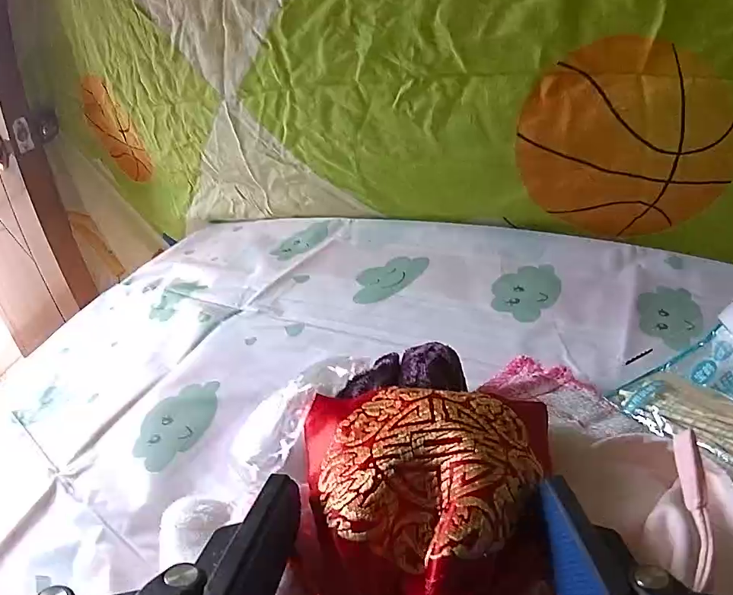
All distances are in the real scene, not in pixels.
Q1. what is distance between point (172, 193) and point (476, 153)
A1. 39.1 centimetres

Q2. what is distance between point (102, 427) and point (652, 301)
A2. 34.6 centimetres

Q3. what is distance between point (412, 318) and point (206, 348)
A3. 13.6 centimetres

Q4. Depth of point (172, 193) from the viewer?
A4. 53.7 centimetres

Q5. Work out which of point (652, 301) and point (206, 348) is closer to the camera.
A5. point (652, 301)

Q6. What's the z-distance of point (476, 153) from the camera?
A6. 30.6 centimetres

